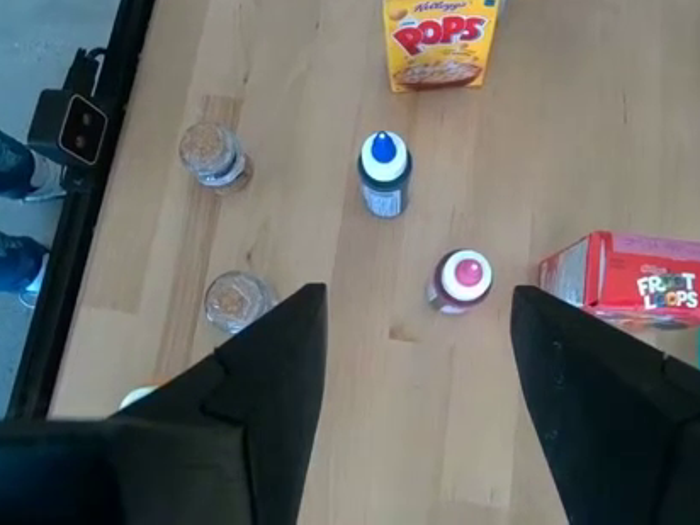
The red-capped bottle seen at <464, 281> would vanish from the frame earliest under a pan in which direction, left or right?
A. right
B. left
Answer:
B
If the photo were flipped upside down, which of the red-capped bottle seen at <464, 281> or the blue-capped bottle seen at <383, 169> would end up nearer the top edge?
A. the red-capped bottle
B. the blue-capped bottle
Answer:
A
